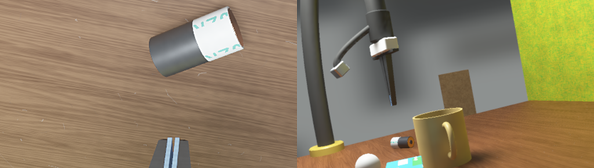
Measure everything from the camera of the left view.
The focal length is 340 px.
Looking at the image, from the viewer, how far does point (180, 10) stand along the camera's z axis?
0.20m

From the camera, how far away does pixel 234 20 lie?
189 mm

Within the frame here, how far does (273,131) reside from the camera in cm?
24.3

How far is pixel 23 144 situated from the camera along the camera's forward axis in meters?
0.29

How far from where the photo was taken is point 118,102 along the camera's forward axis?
25.2 cm

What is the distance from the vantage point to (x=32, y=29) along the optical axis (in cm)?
22.8
